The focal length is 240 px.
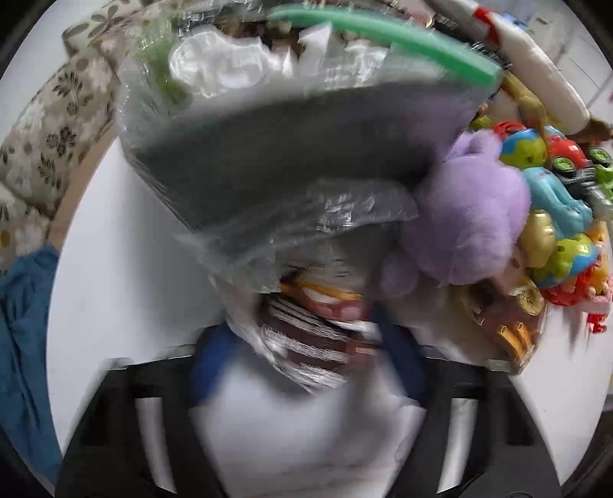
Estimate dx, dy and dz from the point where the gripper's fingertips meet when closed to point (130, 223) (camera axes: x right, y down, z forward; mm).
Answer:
(-126, -53, 1)

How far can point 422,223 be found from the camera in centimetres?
7.7

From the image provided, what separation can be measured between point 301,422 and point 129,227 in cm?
16.3

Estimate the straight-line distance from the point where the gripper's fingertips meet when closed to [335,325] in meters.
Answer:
0.04

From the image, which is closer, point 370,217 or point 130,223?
point 370,217

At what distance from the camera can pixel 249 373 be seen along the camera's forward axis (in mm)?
103

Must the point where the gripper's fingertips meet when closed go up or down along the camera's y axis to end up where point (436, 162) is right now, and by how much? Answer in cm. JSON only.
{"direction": "up", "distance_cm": 6.8}

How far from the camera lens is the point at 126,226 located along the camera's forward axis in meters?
0.13

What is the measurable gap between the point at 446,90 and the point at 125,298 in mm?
186

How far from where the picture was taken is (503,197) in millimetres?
54

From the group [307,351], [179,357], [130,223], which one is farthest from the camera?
[130,223]

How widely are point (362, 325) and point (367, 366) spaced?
0.03m

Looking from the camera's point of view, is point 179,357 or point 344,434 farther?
point 344,434

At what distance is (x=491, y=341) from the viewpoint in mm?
104

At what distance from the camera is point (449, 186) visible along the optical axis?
67 mm

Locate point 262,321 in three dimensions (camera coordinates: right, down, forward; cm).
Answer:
(-2.0, 3.1, 9.6)

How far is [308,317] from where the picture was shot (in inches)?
3.84

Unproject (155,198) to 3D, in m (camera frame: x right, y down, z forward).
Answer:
(-0.107, -0.035, 0.138)

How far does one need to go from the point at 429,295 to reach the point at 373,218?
0.234ft

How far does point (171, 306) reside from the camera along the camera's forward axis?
4.49 inches

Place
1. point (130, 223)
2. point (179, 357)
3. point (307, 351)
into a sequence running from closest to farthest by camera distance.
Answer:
point (179, 357)
point (307, 351)
point (130, 223)

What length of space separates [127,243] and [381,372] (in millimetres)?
175

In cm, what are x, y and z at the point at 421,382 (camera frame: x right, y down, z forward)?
(3.8, 4.5, 6.4)

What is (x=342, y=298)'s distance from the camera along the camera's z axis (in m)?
0.10

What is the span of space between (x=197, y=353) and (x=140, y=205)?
12.6 centimetres

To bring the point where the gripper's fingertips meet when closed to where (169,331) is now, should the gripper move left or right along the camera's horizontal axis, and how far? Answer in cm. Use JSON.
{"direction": "left", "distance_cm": 7.7}
